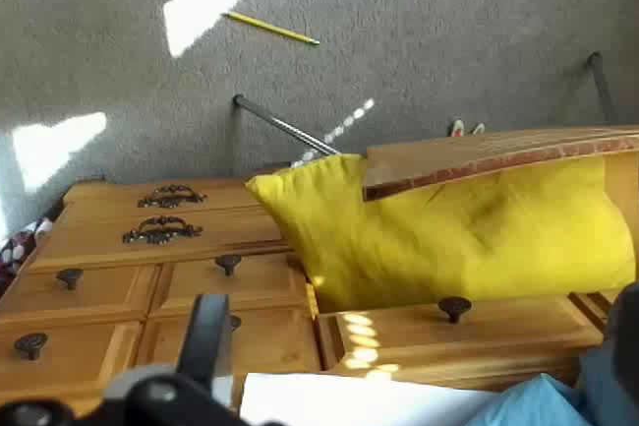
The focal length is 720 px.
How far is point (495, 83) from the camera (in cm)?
131.9
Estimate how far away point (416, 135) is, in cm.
133.9
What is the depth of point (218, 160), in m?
1.323
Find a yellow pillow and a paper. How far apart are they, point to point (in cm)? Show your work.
Yellow pillow: at (512, 234), depth: about 79.4 cm
Paper: at (373, 421), depth: about 59.5 cm
Offset in the image plane: about 23.3 cm
Depth offset = 79.4 - 59.5 = 19.9 cm
Distance = sqrt(offset in the image plane^2 + depth offset^2) = sqrt(23.3^2 + 19.9^2) = 30.6 cm
